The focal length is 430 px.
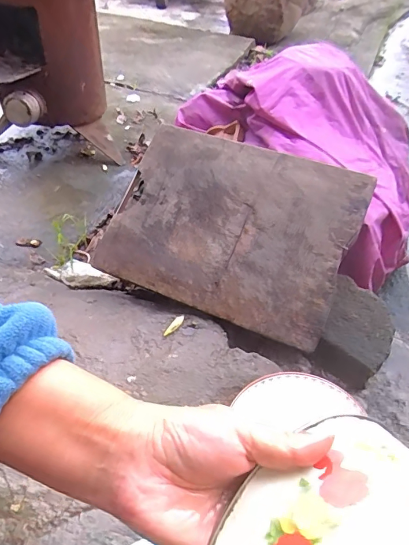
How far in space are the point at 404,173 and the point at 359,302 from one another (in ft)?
1.643

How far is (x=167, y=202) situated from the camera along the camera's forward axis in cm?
74.3

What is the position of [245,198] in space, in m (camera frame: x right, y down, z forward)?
(0.067, -0.122, 0.704)

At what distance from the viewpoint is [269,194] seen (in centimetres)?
69.5

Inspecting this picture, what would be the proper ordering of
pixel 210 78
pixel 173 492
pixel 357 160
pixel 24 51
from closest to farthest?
pixel 173 492 → pixel 357 160 → pixel 24 51 → pixel 210 78

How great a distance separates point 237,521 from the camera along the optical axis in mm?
217

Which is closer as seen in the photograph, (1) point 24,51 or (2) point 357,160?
(2) point 357,160

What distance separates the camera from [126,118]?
65.69 inches

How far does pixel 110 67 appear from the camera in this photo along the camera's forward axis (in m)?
2.125

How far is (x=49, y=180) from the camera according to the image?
1.244m

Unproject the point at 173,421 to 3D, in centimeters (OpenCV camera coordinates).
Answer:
(-1.7, 7.9, 22.5)

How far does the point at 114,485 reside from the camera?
214 mm

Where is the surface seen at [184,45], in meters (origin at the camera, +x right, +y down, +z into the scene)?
(-0.113, -1.284, 2.408)

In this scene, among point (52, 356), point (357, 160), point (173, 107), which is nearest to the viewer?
point (52, 356)

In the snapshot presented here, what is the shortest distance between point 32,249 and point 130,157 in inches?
20.15

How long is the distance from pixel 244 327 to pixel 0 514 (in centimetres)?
38.2

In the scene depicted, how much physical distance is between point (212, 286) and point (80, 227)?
1.645ft

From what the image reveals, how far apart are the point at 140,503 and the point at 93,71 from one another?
51.51 inches

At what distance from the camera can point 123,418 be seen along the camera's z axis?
0.748ft

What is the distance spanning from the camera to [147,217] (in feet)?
2.442

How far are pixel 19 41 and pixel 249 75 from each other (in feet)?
2.152

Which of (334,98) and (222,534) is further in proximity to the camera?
(334,98)

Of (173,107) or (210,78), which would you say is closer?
(173,107)
